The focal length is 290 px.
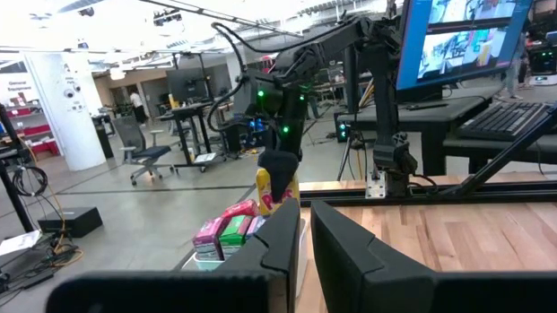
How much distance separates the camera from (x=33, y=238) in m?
2.20

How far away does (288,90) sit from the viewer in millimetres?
485

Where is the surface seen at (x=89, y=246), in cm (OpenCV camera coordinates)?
(-151.2, 71.6, 228.2)

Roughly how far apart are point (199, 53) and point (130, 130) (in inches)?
69.97

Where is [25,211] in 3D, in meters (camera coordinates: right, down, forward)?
(-2.060, 0.446, 2.326)

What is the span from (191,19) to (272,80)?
15.892ft

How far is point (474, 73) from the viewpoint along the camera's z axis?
95.1cm

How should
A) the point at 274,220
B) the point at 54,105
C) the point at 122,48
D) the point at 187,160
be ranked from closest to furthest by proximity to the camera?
the point at 274,220 < the point at 187,160 < the point at 54,105 < the point at 122,48

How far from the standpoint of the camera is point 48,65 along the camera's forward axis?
3.88m

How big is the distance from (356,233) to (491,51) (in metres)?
1.16

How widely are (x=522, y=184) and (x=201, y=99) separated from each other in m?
3.34

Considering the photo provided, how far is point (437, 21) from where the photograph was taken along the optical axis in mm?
793

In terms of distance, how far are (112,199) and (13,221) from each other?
2.891 feet

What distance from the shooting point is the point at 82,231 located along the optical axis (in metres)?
2.45

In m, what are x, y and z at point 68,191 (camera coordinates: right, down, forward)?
(-2.682, 0.447, 3.659)

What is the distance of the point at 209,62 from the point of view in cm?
480.3

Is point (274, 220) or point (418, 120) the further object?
point (418, 120)

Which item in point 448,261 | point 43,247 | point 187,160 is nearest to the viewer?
point 448,261

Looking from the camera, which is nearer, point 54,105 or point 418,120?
point 418,120

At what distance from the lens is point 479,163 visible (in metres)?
0.77

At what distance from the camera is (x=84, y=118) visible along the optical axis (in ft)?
13.94

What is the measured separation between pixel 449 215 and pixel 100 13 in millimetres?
5123
